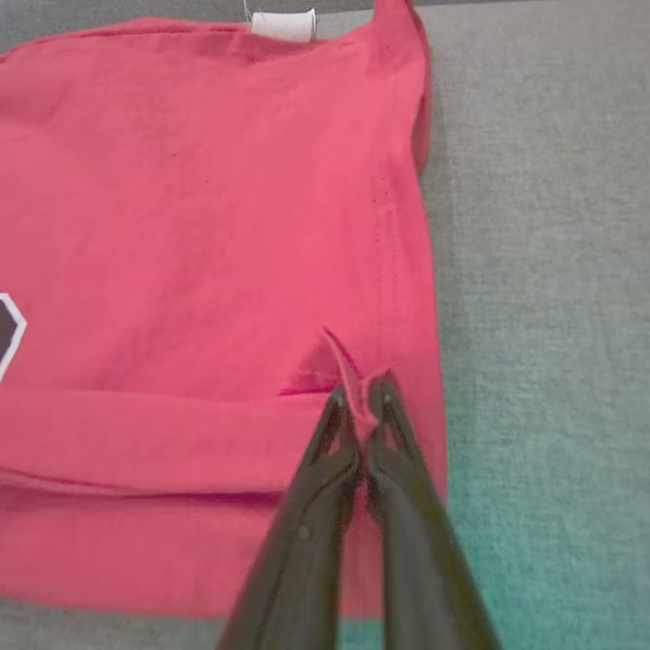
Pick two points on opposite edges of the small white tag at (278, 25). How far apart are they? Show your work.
True size ≈ 2.8 cm
Edge pixels: (251, 25), (314, 25)
Apparent size = 314 - 251 = 63 px
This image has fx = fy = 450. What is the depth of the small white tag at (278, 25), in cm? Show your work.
Depth = focal length · true size / apparent size = 450 · 2.8 / 63 = 20.0 cm
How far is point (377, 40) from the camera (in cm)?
17.9
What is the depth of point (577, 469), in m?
0.125
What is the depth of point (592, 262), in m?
0.146
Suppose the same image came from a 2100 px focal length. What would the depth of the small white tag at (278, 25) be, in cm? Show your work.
Depth = focal length · true size / apparent size = 2100 · 2.8 / 63 = 93.3 cm
